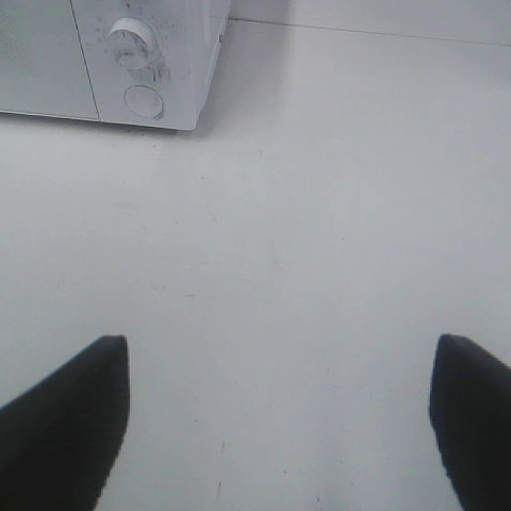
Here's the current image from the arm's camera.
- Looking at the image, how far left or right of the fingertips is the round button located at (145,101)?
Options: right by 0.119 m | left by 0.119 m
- left by 0.119 m
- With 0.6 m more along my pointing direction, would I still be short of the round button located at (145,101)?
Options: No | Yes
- No
